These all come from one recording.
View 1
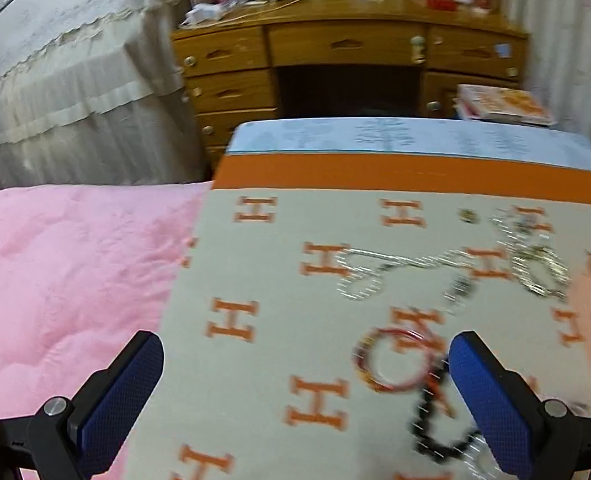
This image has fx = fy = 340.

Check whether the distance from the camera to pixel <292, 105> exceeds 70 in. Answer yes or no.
no
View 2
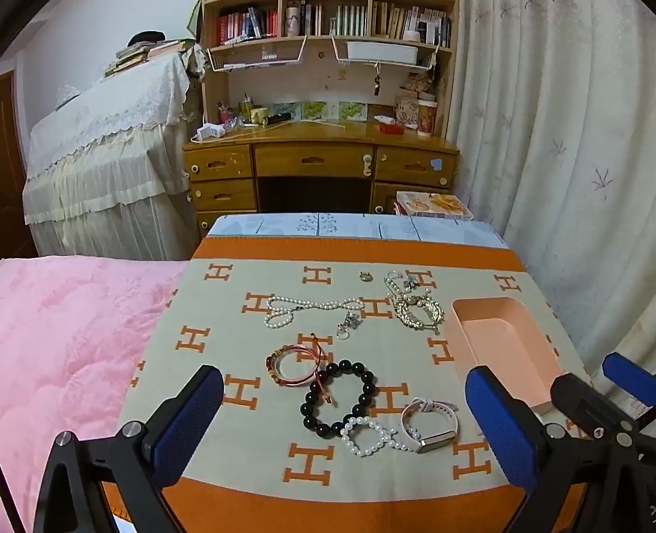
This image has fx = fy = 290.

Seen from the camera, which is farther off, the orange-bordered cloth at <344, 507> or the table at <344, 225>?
the table
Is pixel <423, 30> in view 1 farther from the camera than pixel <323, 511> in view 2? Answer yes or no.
yes
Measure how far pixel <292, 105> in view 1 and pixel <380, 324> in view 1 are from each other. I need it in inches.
42.7 in
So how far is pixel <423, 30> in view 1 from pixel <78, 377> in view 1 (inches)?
46.3 in
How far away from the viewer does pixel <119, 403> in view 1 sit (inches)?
3.1 in
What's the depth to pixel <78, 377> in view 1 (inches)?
16.5 in
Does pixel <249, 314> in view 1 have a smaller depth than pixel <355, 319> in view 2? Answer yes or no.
yes
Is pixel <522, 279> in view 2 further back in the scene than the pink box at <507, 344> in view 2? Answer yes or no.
yes
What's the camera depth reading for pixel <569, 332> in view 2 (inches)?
18.4 in
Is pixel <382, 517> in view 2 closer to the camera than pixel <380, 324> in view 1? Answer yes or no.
yes
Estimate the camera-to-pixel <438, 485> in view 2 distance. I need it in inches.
8.2 in
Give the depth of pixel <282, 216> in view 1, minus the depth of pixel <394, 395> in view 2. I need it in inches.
3.9 in
